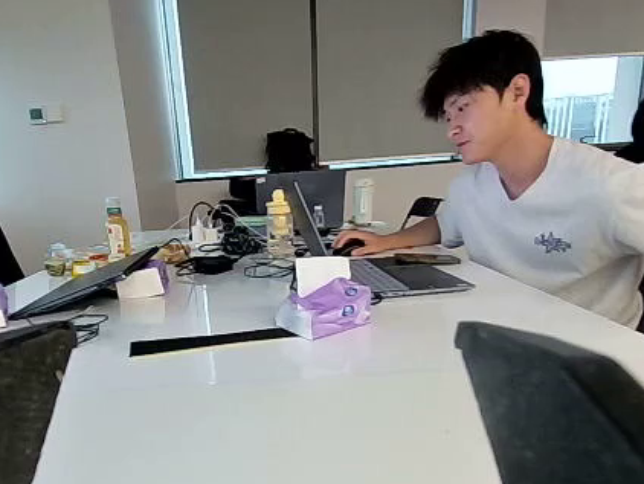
1. does the spot at (284, 312) sit further than 12 in away from the lens
Yes.
2. Quick one: depth of the spot at (611, 202)?
The depth is 32.7 in.
3. Tell me how far it is between the spot at (96, 348) and the spot at (501, 460).
Straight line: 26.4 in.
